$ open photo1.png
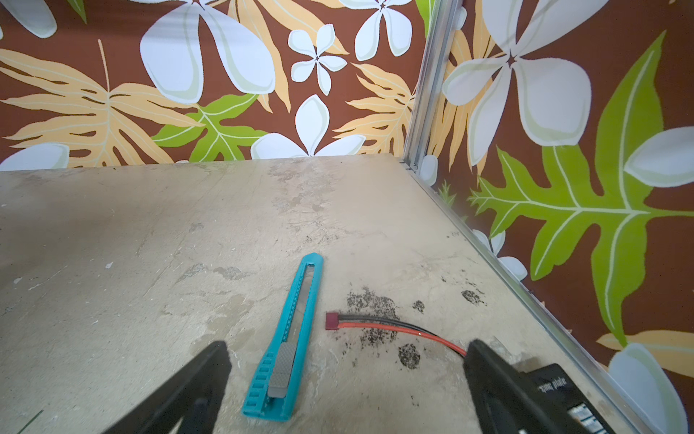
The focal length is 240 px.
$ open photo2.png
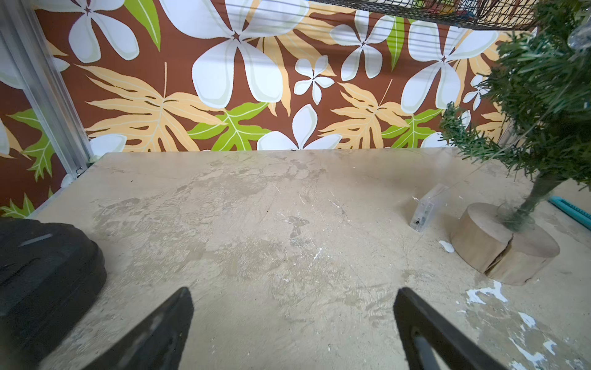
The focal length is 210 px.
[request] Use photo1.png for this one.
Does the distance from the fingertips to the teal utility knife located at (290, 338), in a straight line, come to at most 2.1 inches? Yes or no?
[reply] No.
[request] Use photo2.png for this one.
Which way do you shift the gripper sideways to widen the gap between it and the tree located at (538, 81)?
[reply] Left.
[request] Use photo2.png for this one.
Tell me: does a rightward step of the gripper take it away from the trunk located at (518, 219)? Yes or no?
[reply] No.
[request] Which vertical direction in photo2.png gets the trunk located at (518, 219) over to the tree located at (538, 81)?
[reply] Up.
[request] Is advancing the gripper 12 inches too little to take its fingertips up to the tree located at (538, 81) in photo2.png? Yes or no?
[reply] No.
